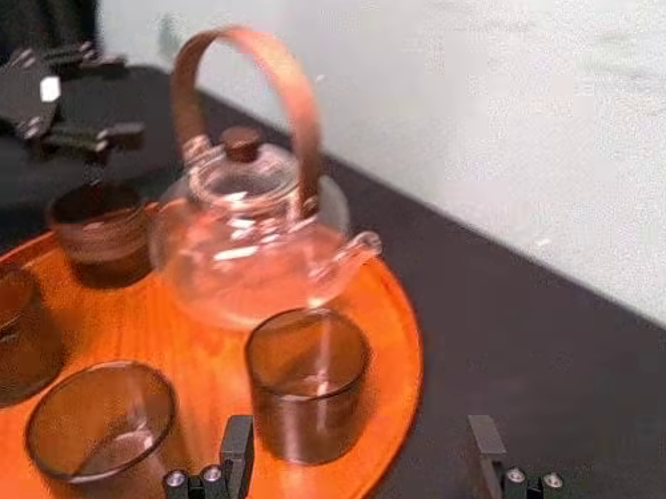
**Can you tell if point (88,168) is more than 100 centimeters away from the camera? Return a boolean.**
false

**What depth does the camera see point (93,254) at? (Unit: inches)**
14.6

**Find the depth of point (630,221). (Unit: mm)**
377

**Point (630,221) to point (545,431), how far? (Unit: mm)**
175

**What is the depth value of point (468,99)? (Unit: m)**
0.445

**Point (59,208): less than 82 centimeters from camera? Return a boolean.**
true

